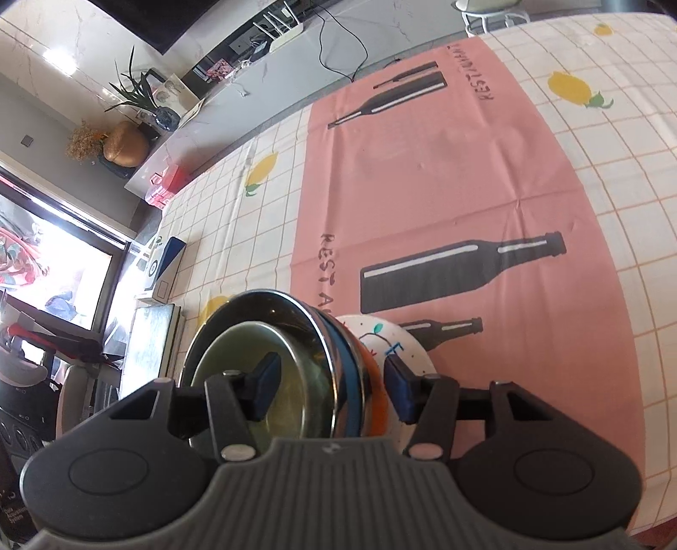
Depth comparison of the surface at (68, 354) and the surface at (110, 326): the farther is the surface at (110, 326).
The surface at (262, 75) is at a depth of forty-nine inches.
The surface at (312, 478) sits two inches from the camera.
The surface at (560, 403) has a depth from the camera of six inches.
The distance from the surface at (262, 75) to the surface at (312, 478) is sixty-three inches.
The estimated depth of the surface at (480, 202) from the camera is nine inches.
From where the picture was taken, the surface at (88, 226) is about seventy-four inches away.
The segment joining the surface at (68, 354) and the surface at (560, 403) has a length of fifty-five inches.
